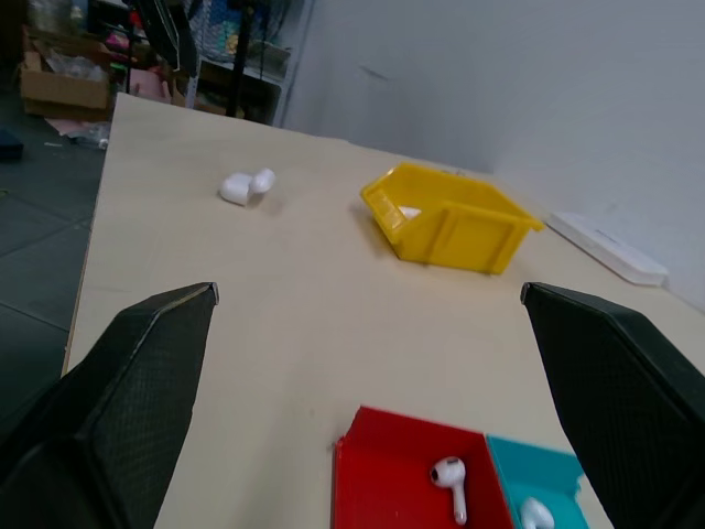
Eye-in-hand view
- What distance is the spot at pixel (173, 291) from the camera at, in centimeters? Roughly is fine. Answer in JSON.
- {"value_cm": 9}
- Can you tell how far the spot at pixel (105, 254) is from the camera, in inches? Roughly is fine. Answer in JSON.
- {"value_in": 13}
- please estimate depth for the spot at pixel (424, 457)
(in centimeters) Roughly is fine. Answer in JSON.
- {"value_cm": 24}
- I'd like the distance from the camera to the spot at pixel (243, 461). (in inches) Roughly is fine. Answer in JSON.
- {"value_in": 8}
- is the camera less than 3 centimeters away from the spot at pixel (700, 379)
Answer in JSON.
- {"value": false}
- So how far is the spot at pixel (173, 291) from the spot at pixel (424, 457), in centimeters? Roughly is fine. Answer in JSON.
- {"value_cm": 20}
